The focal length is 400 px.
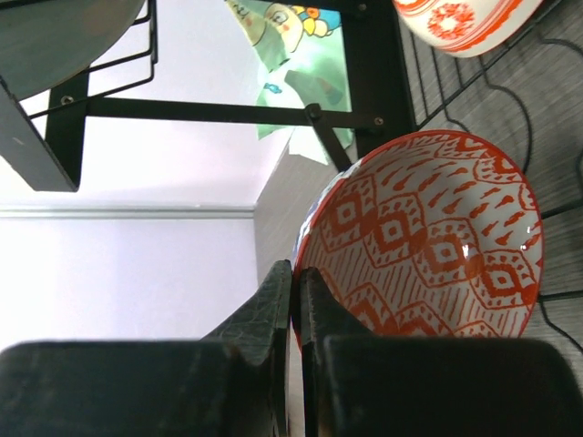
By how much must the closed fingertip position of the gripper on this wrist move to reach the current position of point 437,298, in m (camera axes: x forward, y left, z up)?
(0.015, -0.060, -0.014)

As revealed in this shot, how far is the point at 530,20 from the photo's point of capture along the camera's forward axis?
0.200 m

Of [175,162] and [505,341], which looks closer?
[505,341]

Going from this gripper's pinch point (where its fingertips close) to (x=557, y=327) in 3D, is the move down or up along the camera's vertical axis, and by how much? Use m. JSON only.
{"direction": "down", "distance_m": 0.036}

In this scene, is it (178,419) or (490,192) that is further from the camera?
(490,192)

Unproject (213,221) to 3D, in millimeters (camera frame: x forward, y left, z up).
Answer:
(1100, 214, -9)

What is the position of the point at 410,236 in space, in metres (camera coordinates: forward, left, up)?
(0.164, -0.050, -0.008)

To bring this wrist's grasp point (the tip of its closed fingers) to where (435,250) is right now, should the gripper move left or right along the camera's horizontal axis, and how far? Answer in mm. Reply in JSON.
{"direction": "right", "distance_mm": 60}

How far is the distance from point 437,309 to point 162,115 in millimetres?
174

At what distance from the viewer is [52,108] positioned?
0.203 m

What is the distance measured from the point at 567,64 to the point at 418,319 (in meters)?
0.148

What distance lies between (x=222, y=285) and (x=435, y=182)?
3.108ft

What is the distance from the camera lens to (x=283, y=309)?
9.7 centimetres

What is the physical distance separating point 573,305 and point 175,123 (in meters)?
0.632

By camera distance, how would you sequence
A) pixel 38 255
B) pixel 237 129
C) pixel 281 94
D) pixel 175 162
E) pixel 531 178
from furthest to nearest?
pixel 38 255 → pixel 175 162 → pixel 237 129 → pixel 281 94 → pixel 531 178

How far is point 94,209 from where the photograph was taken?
1.022m

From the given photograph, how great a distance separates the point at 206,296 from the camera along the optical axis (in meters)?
1.036

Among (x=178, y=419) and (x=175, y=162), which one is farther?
(x=175, y=162)

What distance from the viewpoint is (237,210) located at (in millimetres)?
1098

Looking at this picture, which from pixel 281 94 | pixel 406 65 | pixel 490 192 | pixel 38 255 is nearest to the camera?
pixel 490 192

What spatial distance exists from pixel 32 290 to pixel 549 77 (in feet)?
3.532

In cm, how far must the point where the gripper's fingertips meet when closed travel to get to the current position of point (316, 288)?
3.7

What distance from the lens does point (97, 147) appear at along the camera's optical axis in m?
0.746

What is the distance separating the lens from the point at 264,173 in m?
0.890

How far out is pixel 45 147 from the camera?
148mm

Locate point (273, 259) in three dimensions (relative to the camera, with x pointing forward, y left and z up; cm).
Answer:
(83.1, 3.6, -8.7)

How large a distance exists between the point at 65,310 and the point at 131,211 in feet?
0.928
